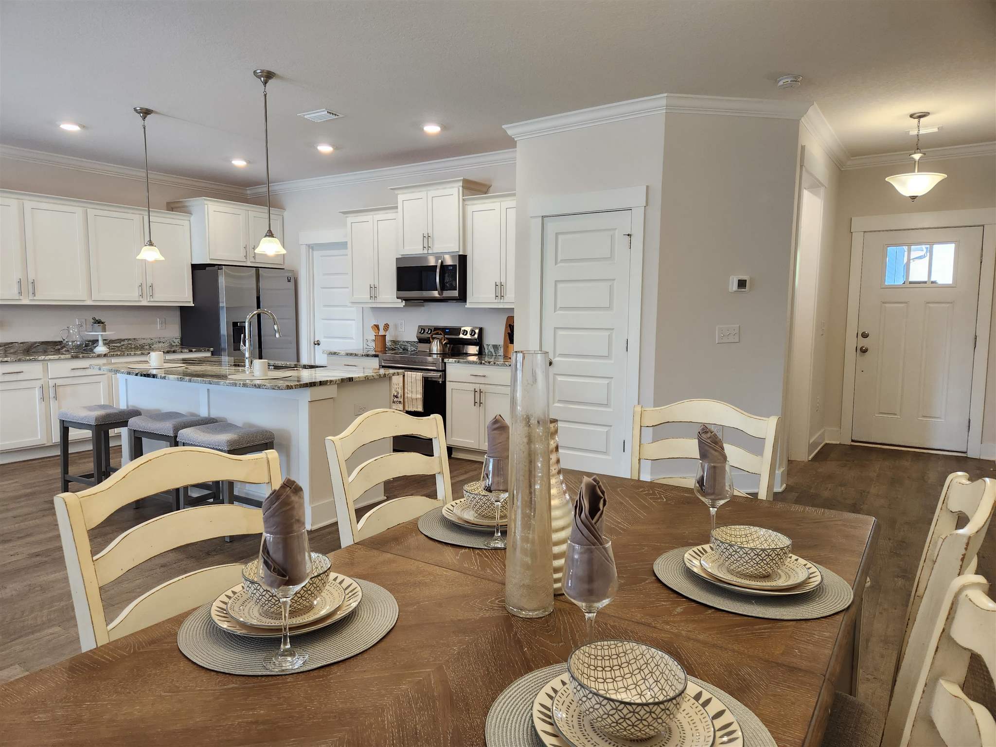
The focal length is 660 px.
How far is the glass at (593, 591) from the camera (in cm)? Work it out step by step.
Endpoints: (590, 546), (590, 641)
True size ≈ 14.7 cm
Apparent size = 641 - 546 = 95 px
Depth = focal length × true size / apparent size = 660 × 14.7 / 95 = 102.1 cm
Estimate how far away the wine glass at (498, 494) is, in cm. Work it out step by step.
Endpoints: (495, 457), (493, 548)
True size ≈ 21.1 cm
Apparent size = √((495 - 493)² + (548 - 457)²) = 91 px
Depth = focal length × true size / apparent size = 660 × 21.1 / 91 = 153.0 cm
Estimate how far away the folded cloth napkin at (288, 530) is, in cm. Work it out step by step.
Endpoints: (281, 483), (289, 597)
True size ≈ 18.2 cm
Apparent size = √((289 - 281)² + (597 - 483)²) = 114 px
Depth = focal length × true size / apparent size = 660 × 18.2 / 114 = 105.4 cm
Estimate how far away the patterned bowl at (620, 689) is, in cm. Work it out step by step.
Endpoints: (569, 687), (686, 687)
True size ≈ 15.8 cm
Apparent size = 686 - 569 = 117 px
Depth = focal length × true size / apparent size = 660 × 15.8 / 117 = 89.1 cm
